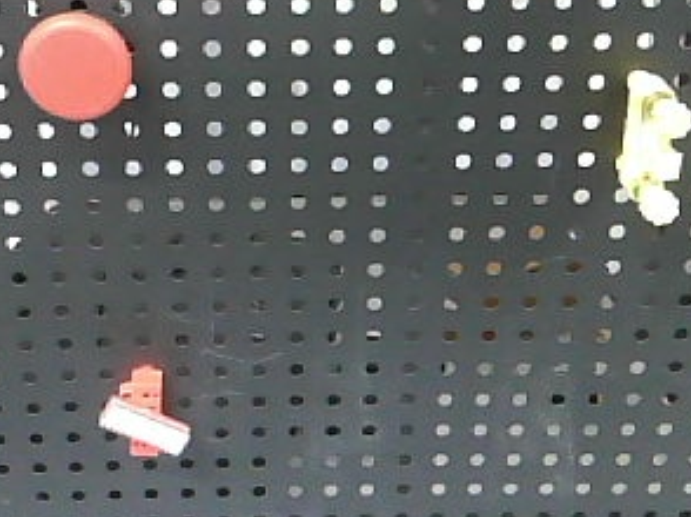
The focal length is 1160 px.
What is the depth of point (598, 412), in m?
0.494
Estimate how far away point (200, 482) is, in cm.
50.6
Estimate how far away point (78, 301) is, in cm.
46.4
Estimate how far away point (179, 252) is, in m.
0.456
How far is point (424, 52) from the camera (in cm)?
42.2
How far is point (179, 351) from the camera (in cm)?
47.7
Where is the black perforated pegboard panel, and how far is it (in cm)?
(38, 179), 43.9 cm
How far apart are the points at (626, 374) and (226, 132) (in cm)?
19.9
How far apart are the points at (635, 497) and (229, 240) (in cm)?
22.1
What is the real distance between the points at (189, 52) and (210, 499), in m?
0.205
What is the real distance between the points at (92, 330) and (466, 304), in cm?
15.2
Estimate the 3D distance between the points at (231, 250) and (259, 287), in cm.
2.1
